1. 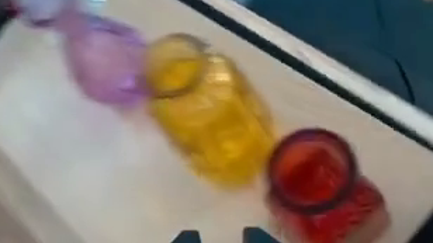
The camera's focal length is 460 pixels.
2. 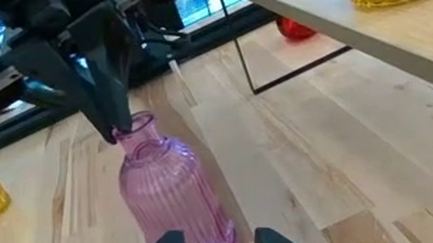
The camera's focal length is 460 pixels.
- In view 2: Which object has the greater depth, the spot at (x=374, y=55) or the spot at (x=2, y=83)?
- The spot at (x=2, y=83).
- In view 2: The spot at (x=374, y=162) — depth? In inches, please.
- Around 14.9 inches.
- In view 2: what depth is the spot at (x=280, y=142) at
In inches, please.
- Around 17.8 inches.
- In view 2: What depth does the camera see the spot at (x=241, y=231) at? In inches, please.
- Around 14.3 inches.
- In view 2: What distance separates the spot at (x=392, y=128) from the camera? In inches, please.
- Around 16.1 inches.
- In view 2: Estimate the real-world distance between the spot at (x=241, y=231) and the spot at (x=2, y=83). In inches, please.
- Around 8.3 inches.
